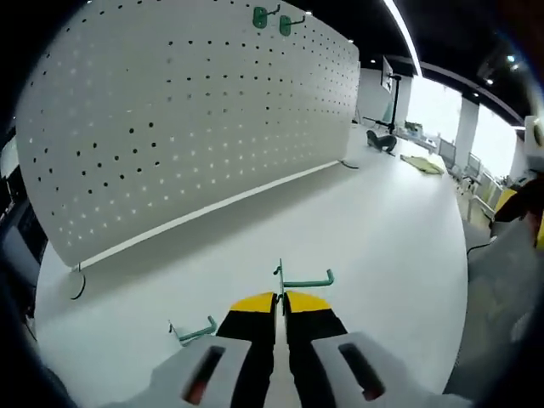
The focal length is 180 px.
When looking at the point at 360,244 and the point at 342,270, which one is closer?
the point at 342,270

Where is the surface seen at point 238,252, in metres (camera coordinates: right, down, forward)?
(-0.047, 0.055, 0.215)

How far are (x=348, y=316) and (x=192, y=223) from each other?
0.241m

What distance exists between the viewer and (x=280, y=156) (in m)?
0.335

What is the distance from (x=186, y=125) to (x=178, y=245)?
15.8cm

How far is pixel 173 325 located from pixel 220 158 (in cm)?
22.6

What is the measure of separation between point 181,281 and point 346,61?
55.3cm

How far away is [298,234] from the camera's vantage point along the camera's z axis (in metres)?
0.249

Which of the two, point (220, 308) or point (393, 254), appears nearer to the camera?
point (220, 308)

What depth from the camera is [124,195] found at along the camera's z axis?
16.9cm

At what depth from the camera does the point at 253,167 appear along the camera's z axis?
303 mm

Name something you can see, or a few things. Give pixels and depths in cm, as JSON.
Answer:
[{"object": "pegboard", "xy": [195, 119], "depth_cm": 19.5}]

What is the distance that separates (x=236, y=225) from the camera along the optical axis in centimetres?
25.6

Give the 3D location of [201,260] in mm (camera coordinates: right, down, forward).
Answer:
(-91, 64, 199)

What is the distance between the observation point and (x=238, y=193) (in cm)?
30.7

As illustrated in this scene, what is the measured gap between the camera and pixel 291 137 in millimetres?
330

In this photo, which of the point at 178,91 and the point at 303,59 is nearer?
the point at 178,91

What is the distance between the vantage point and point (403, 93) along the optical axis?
10.942ft
